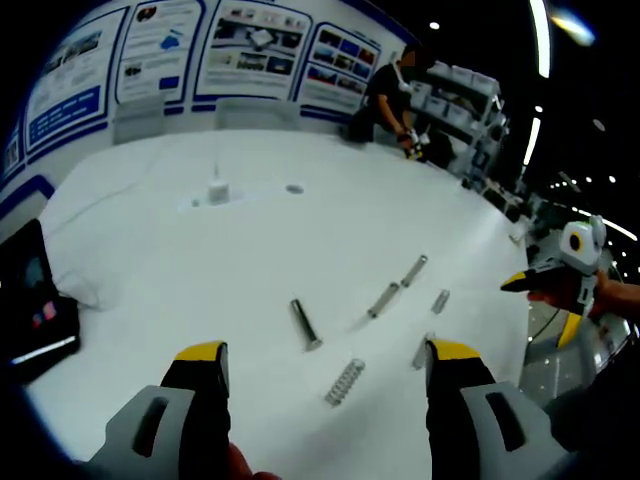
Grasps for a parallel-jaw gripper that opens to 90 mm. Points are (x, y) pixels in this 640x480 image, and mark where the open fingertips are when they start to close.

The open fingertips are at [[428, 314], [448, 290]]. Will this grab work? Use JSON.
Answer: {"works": true}

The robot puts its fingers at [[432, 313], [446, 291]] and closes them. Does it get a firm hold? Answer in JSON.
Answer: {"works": true}

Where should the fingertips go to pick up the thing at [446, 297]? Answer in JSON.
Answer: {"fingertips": [[431, 316], [445, 288]]}

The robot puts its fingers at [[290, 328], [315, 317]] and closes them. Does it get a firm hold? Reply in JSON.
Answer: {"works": true}

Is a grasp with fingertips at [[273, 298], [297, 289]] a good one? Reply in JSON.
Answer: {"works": false, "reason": "misses"}

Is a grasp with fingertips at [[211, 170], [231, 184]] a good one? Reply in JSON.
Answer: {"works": false, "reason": "misses"}

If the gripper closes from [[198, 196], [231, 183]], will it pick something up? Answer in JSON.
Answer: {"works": true}

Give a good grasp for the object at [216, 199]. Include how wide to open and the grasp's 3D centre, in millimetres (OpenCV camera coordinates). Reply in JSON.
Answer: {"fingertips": [[201, 190], [233, 188]], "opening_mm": 59, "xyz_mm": [-181, -96, 323]}

